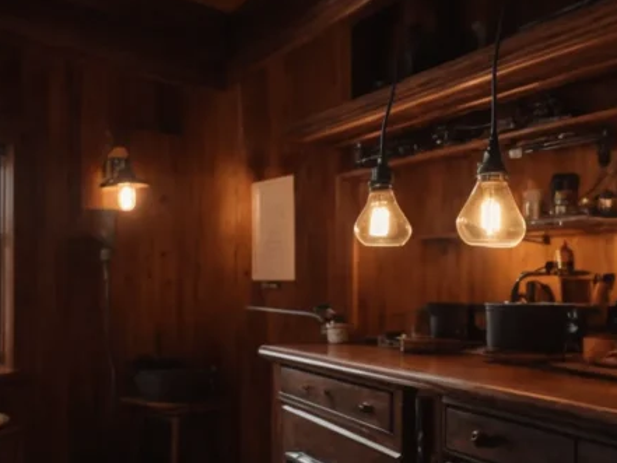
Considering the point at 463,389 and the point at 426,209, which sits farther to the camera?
the point at 426,209

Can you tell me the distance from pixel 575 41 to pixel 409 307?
1716 mm

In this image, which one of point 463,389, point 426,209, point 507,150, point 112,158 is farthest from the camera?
point 112,158

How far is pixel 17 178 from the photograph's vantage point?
4028 mm

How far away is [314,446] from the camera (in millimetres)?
2841

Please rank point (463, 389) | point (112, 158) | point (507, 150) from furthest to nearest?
point (112, 158)
point (507, 150)
point (463, 389)

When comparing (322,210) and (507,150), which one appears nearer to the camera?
(507,150)

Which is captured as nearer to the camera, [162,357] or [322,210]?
[322,210]

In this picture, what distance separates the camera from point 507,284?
3.17 metres

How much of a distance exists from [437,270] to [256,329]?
42.8 inches

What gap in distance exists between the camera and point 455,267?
344 cm

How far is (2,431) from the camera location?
3.41 metres

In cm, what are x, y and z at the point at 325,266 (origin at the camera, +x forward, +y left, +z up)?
(381, -9, -18)

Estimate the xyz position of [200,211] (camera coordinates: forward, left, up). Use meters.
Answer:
(4.72, 0.68, 0.12)

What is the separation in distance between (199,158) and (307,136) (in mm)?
1212

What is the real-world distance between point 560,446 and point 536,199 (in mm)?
1385

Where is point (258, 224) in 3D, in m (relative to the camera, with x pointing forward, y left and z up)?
(4.02, 0.27, 0.04)

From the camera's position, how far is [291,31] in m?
3.78

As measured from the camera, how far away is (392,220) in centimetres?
259

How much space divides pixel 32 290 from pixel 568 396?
3.12 meters

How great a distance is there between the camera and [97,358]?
4339mm

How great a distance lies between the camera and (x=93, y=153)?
172 inches

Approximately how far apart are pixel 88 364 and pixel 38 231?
82 centimetres
